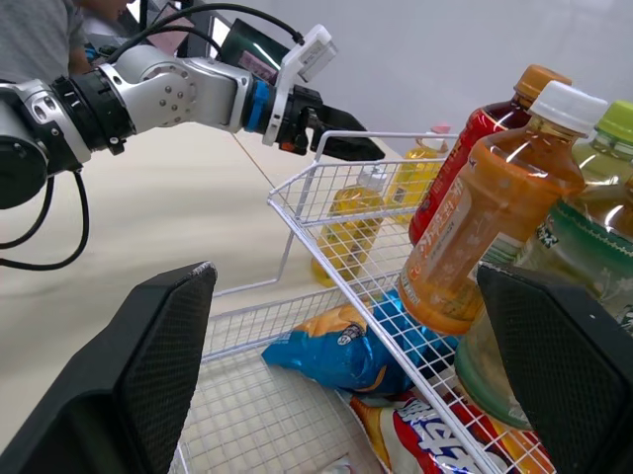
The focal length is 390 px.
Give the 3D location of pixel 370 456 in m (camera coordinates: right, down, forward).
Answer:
(0.041, 0.175, 0.306)

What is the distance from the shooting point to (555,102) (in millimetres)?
174

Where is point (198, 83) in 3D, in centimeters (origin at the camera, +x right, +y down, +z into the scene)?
(-10.2, -13.2, 32.4)

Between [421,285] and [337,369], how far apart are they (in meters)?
0.089

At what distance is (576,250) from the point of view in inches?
6.02

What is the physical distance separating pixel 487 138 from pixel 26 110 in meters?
0.301

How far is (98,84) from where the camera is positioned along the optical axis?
0.289 m

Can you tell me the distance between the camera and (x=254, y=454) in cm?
28.9

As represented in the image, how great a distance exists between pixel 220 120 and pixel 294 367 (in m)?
0.231

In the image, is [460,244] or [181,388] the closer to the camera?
[181,388]

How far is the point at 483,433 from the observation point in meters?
0.249

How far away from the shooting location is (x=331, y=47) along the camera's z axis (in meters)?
0.331

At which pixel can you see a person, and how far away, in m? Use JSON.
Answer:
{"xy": [39, 29], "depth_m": 0.884}

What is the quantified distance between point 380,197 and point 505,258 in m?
0.213

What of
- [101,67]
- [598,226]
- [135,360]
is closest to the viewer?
[135,360]

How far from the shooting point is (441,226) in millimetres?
222

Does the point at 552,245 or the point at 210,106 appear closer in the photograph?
the point at 552,245

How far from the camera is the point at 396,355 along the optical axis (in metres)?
0.179
